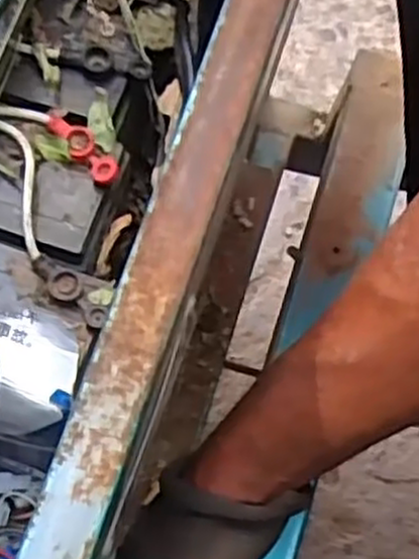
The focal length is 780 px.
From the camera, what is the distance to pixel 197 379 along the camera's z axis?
21.78 inches

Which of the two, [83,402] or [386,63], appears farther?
[386,63]

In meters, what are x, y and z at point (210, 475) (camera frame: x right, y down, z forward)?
(0.001, 0.090, 0.350)

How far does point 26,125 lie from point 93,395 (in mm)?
237

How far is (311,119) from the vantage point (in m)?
0.659

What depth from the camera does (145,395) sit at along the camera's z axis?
0.711ft

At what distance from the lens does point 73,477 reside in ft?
0.671

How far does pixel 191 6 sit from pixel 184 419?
10.23 inches

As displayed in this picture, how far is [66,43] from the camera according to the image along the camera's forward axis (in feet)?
1.450

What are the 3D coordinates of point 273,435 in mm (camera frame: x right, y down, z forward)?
(27, 67, 331)

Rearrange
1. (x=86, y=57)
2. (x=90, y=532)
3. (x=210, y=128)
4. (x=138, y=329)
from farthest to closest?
(x=86, y=57) > (x=210, y=128) > (x=138, y=329) > (x=90, y=532)

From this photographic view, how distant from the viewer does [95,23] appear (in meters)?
0.455

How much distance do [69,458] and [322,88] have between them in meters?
0.837

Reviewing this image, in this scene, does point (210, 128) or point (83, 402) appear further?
point (210, 128)

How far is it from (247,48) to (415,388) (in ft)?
0.445

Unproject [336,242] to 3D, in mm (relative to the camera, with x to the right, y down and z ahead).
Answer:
(81, -21, 534)

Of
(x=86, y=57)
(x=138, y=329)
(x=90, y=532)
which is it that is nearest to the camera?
(x=90, y=532)

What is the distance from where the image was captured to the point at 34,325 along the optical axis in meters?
0.356

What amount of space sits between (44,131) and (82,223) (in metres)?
0.053

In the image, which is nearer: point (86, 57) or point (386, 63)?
point (86, 57)

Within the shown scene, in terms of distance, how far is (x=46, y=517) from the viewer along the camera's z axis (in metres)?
0.200

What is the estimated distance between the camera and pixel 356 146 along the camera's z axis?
0.570 m

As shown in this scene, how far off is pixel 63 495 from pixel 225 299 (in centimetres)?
38.6
